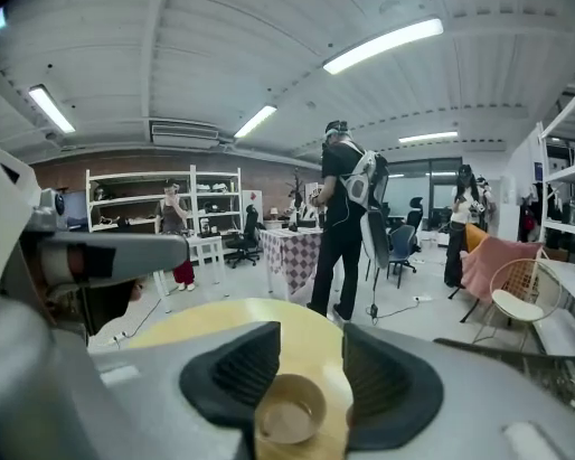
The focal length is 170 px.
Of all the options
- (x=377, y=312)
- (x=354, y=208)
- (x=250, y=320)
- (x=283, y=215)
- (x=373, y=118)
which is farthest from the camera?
(x=283, y=215)

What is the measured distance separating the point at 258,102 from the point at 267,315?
3.114 meters

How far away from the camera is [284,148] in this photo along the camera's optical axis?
4.761 meters

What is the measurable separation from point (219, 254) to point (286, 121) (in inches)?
114.97

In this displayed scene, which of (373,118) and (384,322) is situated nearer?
(384,322)

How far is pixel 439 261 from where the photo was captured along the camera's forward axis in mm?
2474

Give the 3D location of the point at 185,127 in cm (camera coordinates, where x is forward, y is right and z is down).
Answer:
(259.6, -187.4, -184.7)

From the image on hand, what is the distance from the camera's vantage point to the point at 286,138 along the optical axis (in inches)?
159.71

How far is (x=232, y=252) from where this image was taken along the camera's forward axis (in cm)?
363.0

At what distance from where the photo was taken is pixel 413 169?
13.514ft

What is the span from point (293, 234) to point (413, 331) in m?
1.406

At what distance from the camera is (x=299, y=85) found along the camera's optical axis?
6.414 feet

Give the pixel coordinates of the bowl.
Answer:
[289,419]

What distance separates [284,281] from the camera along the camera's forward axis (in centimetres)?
154.7

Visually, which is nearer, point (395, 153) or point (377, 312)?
point (377, 312)

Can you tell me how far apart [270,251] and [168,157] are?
3.244 metres

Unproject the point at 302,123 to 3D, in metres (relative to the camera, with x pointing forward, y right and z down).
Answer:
(3.287, 0.275, -2.288)

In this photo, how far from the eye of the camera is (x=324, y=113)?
111.14 inches
